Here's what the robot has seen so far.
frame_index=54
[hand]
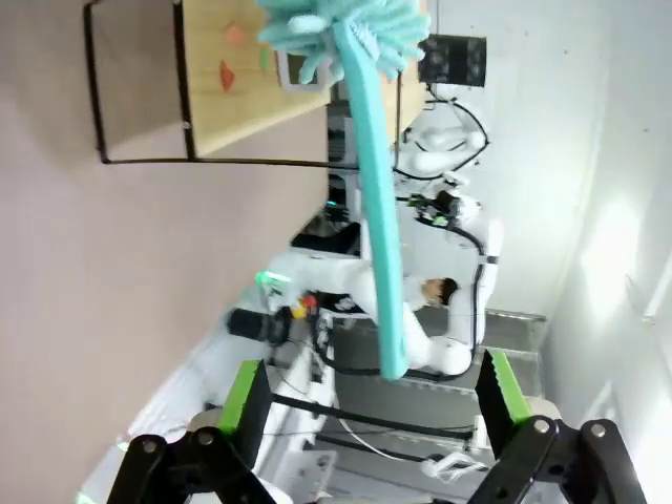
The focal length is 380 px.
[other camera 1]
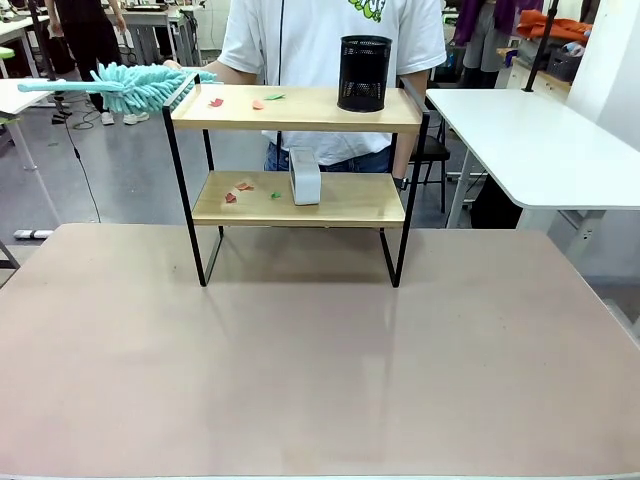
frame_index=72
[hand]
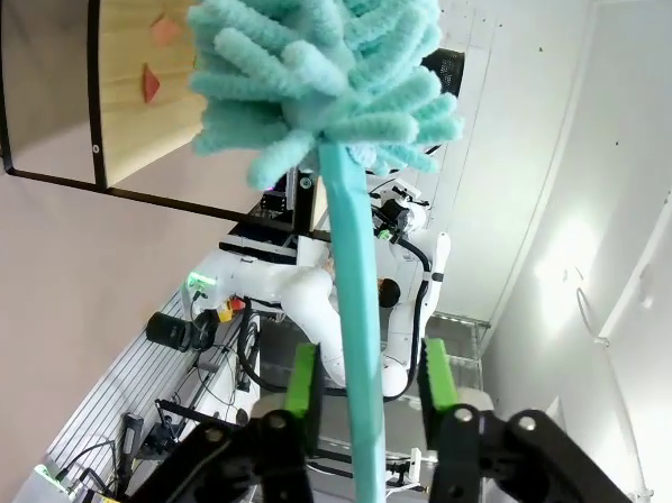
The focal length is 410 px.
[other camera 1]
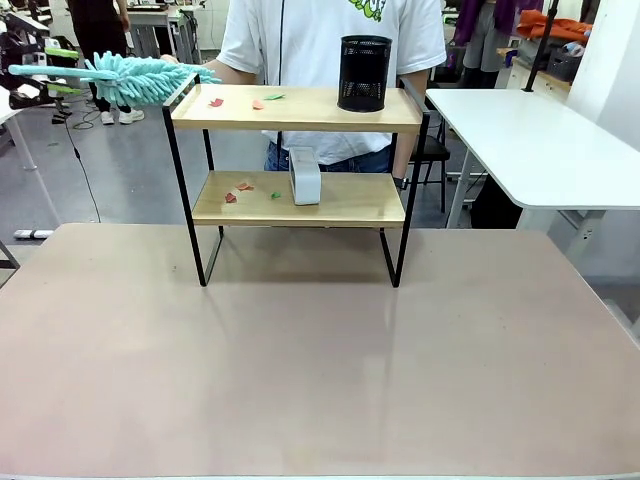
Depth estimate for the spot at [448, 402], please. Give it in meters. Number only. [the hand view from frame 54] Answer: 3.23
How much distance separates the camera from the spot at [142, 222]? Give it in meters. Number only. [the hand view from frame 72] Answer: 0.62
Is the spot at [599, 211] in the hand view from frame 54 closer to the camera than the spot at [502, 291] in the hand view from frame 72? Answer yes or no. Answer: yes
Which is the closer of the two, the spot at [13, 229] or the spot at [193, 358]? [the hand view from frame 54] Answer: spot at [13, 229]
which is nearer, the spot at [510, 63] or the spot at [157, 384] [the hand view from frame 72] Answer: spot at [157, 384]
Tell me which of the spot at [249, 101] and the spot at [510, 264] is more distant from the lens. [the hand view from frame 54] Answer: spot at [510, 264]
